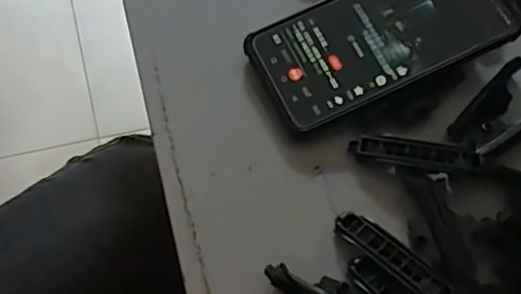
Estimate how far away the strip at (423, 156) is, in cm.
35.6
